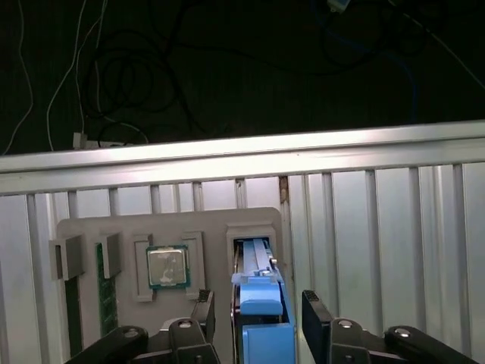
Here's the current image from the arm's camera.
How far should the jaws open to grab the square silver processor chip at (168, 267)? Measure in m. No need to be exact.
0.04
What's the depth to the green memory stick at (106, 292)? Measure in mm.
258
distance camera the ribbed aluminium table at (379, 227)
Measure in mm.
276
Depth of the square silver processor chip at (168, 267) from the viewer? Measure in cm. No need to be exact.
26
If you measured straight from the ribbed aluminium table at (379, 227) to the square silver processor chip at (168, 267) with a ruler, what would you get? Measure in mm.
194
